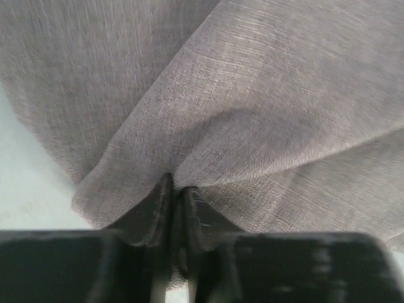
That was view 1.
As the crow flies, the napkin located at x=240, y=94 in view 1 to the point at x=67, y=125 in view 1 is 8.6 centimetres.
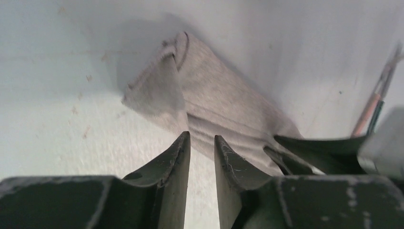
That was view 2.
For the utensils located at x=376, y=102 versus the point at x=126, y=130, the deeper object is the utensils located at x=376, y=102.
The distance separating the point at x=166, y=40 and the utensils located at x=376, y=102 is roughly 47.6 centimetres.
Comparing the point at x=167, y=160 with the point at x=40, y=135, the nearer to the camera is the point at x=167, y=160.
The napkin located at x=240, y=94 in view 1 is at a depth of 12.9 centimetres.
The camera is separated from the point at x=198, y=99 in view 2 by 20.1 centimetres.
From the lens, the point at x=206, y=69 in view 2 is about 19.1 centimetres away.
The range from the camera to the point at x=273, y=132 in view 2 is 26.3 centimetres.
